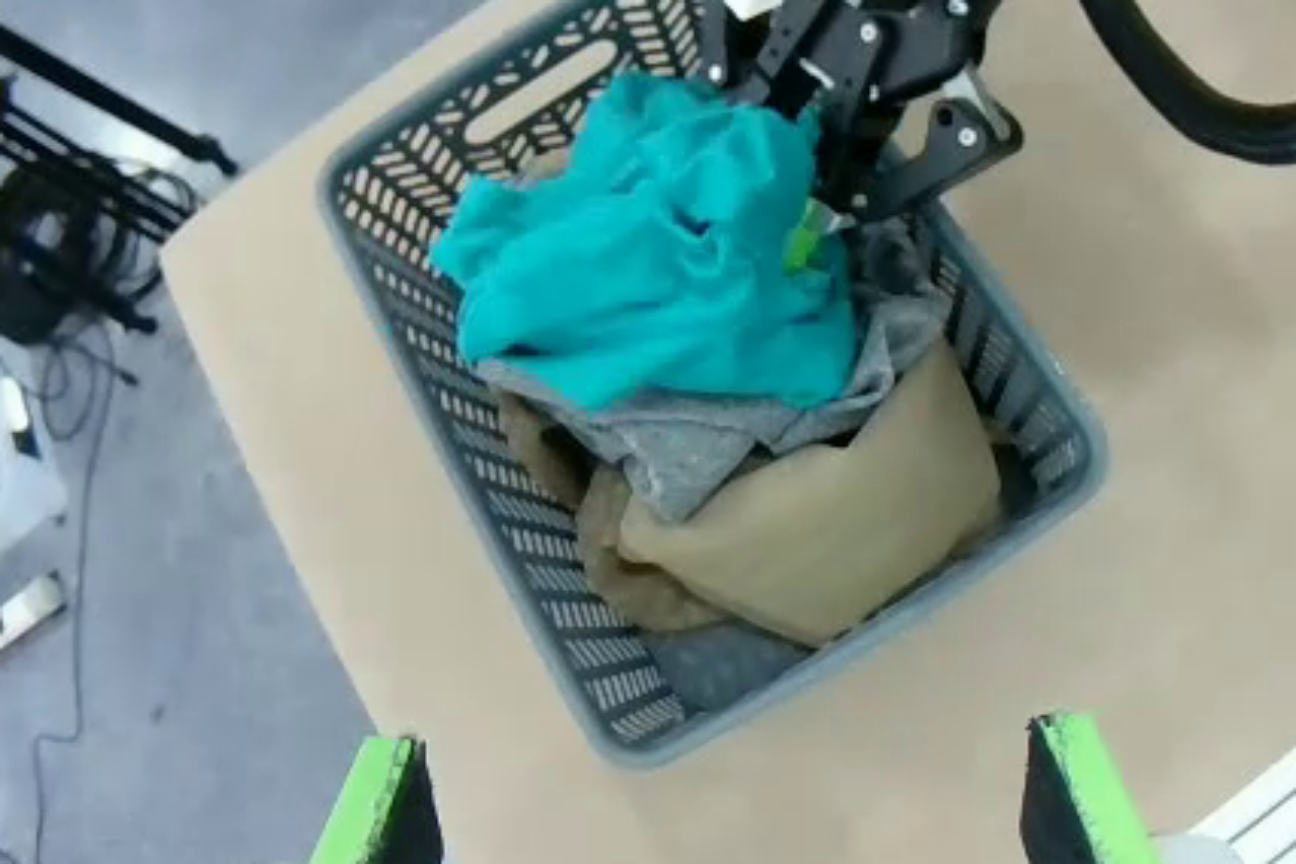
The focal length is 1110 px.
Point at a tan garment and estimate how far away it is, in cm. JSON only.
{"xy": [810, 540], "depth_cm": 41.8}
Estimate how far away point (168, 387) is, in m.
1.622
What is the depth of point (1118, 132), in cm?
54.1
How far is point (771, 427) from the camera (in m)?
0.405
